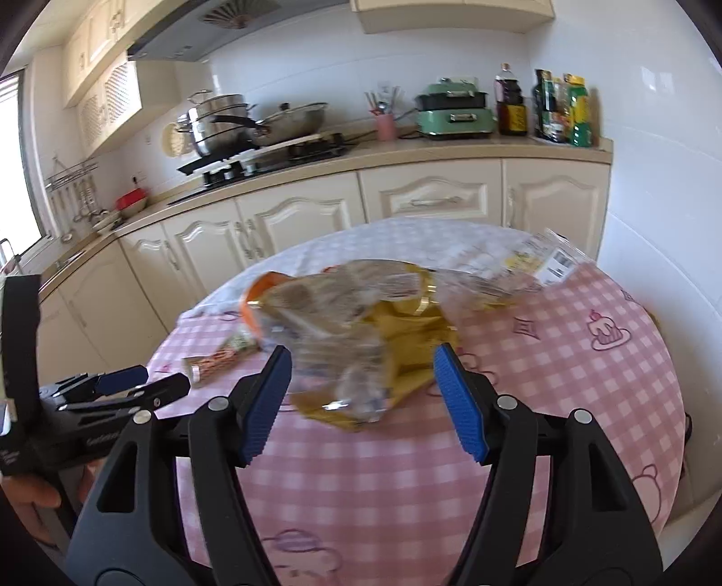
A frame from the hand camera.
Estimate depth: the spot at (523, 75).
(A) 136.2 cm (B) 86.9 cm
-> B
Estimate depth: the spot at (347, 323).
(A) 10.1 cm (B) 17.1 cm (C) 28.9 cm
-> B
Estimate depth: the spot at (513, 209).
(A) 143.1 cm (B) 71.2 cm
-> B
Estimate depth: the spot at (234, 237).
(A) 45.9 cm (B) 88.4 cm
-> B
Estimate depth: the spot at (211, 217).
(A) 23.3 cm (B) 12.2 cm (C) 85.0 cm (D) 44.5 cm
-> C
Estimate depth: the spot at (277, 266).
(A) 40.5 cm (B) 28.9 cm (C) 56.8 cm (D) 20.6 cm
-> A
